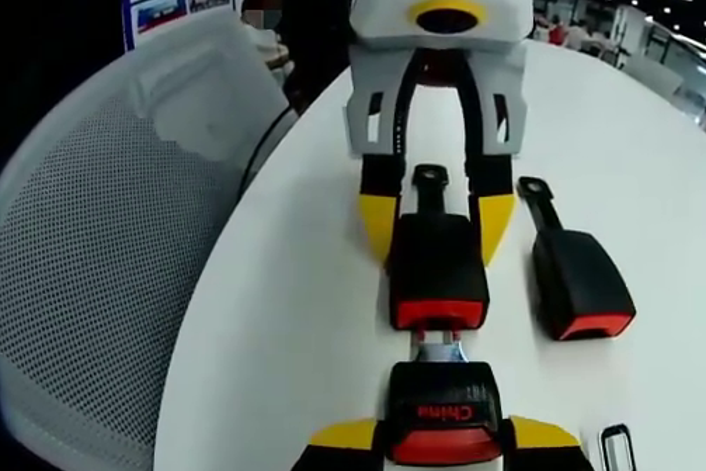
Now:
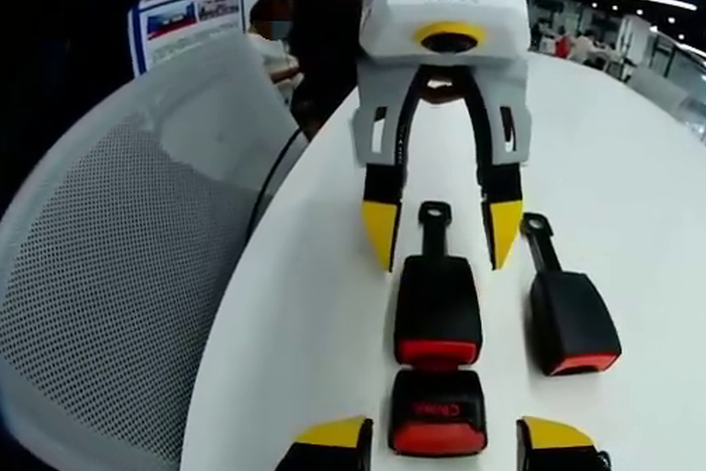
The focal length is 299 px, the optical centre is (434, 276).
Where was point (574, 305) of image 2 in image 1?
[581, 265]
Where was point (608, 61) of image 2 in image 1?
[603, 49]
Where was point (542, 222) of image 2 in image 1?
[541, 186]
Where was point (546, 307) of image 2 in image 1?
[551, 265]
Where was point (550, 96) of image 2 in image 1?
[545, 77]
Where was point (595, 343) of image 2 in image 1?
[607, 304]
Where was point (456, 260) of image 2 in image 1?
[456, 218]
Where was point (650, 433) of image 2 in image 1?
[666, 404]
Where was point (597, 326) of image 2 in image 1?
[607, 286]
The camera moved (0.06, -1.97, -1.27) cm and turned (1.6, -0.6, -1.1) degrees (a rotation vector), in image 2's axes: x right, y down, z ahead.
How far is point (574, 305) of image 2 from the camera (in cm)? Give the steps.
Same point in image 1: (581, 265)
Lens distortion: too large to triangulate
Depth by eye ≈ 18.0 cm
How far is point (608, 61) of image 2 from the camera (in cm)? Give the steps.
Same point in image 1: (603, 49)
Lens distortion: too large to triangulate
Depth by eye ≈ 355.1 cm
